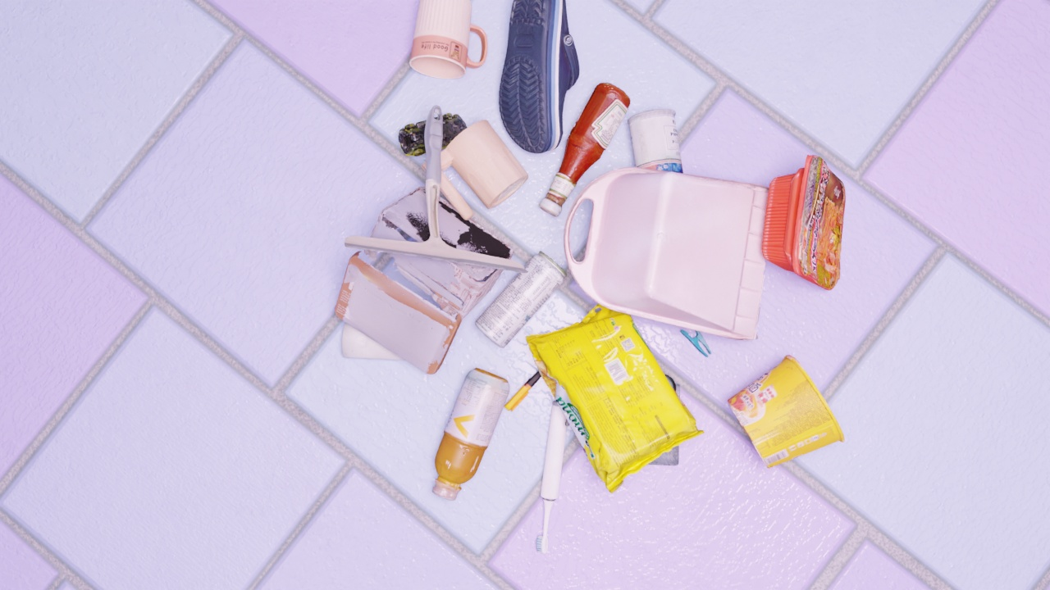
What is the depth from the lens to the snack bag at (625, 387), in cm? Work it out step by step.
Edges: (570, 325), (655, 460)
Actual size across the view ≈ 22.2 cm
Apparent size = √((655 − 570)² + (460 − 325)²) = 160 px
Focal length ≈ 750 px
Depth = focal length × actual size / apparent size = 750 × 22.2 / 160 = 104.1 cm
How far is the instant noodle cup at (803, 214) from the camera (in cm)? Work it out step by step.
Edges: (814, 155), (805, 279)
Actual size across the view ≈ 17.5 cm
Apparent size = √((814 − 805)² + (279 − 155)²) = 124 px
Depth = focal length × actual size / apparent size = 750 × 17.5 / 124 = 105.8 cm
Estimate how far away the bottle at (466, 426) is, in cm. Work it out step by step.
Edges: (491, 373), (443, 497)
Actual size across the view ≈ 19.3 cm
Apparent size = √((491 − 443)² + (497 − 373)²) = 133 px
Depth = focal length × actual size / apparent size = 750 × 19.3 / 133 = 108.8 cm
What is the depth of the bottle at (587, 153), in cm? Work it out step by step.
Edges: (618, 87), (548, 213)
Actual size across the view ≈ 21.4 cm
Apparent size = √((618 − 548)² + (213 − 87)²) = 144 px
Depth = focal length × actual size / apparent size = 750 × 21.4 / 144 = 111.5 cm
